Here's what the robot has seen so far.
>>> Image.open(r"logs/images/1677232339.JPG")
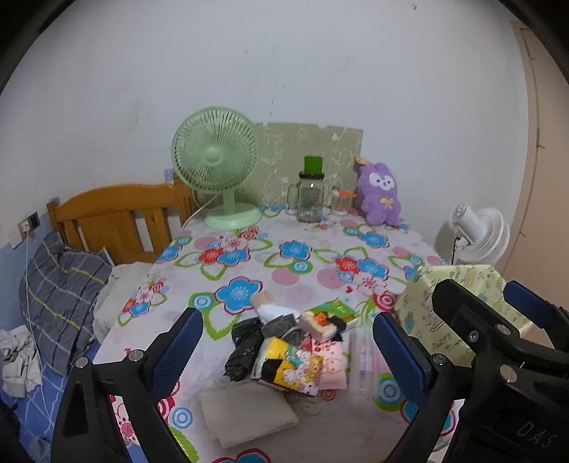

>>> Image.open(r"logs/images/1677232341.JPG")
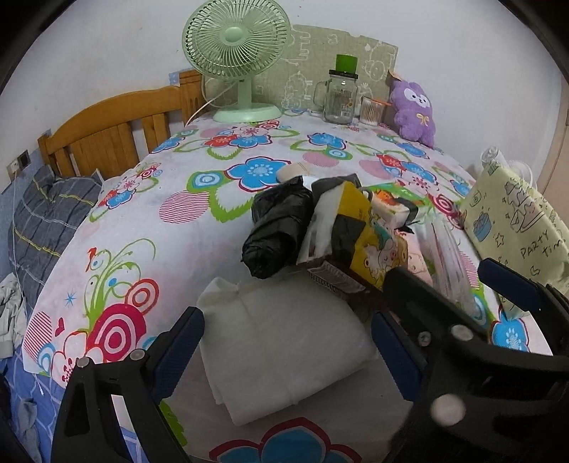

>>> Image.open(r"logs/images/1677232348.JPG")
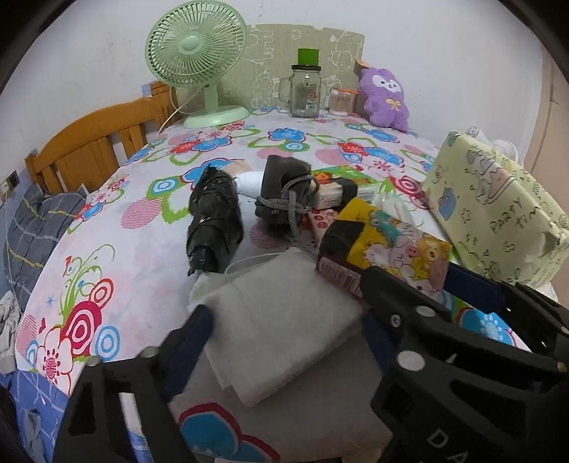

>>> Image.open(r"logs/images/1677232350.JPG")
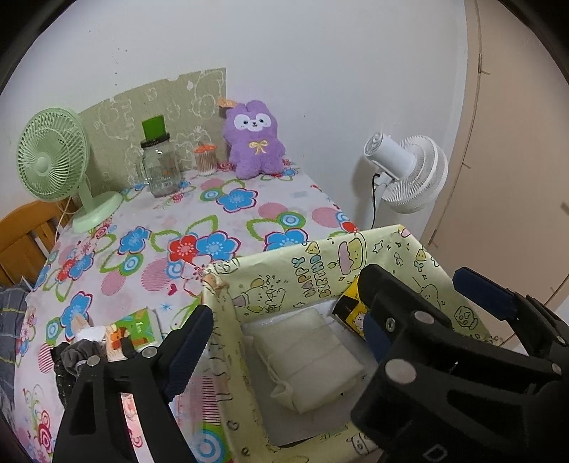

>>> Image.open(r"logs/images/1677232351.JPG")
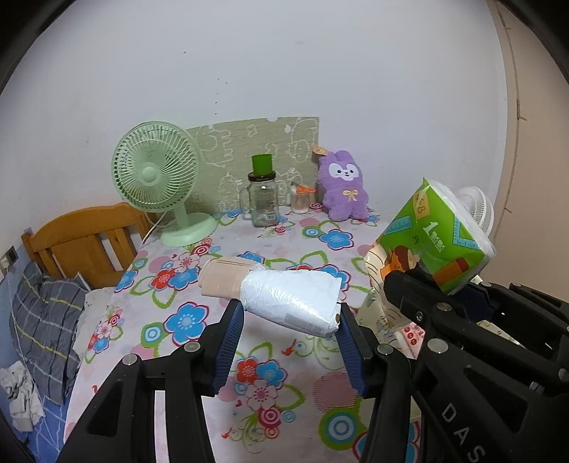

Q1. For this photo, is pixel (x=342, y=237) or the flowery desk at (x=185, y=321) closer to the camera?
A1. the flowery desk at (x=185, y=321)

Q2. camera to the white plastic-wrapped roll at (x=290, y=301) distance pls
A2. 10.8 centimetres

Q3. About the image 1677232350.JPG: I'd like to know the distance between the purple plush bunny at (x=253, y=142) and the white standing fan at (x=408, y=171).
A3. 47.5 centimetres

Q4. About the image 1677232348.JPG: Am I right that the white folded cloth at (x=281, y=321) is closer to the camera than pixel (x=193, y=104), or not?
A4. yep

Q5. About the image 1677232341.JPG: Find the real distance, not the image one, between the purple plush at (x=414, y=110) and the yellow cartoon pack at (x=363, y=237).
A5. 57.4 centimetres

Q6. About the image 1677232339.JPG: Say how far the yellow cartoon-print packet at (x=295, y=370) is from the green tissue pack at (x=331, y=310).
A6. 12.3 centimetres

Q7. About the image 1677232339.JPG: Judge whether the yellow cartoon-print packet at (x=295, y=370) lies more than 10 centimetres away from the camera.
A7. yep

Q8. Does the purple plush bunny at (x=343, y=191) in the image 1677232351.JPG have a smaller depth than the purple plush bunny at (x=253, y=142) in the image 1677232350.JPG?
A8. nope

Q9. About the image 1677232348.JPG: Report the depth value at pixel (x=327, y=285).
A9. 12.4 centimetres

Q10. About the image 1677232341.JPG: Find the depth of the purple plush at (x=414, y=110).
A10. 42.8 centimetres

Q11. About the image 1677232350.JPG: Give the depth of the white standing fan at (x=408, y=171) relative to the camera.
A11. 58.1 centimetres

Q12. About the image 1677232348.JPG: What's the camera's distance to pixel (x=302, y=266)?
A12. 13.1 centimetres

